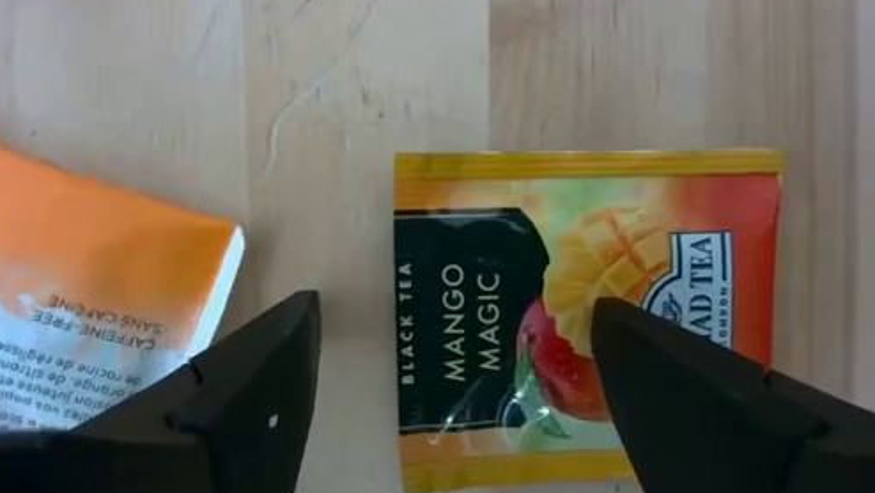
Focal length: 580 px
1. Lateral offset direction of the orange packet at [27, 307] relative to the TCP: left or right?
Left.
